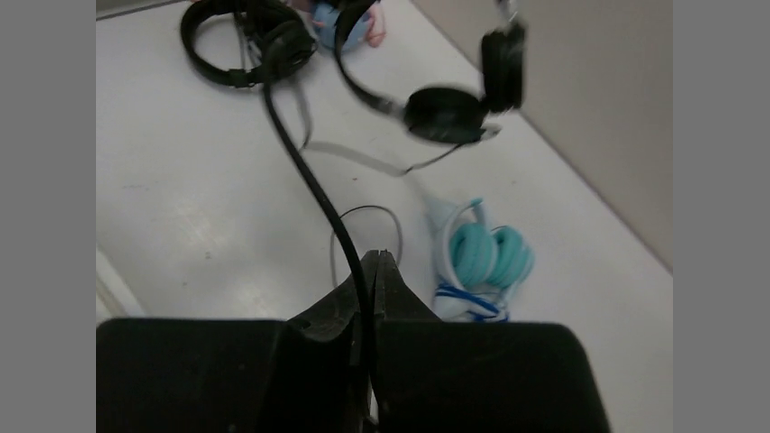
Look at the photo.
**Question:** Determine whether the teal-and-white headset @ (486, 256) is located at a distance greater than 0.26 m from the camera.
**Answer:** yes

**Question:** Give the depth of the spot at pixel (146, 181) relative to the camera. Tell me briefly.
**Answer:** Roughly 0.440 m from the viewpoint.

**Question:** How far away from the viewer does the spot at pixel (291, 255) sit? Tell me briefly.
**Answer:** 0.459 m from the camera.

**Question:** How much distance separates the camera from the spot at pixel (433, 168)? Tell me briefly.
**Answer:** Roughly 0.591 m.

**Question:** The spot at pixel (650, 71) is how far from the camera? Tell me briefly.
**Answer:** 0.522 m.

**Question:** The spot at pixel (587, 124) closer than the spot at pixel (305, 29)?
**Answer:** no

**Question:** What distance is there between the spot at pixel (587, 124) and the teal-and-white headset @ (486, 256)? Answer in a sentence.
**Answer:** I'd say 0.358 m.

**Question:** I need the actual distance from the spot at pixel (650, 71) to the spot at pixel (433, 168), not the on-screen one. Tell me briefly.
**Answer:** Roughly 0.351 m.

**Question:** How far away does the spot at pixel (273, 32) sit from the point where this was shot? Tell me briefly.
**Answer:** Somewhere near 0.509 m.

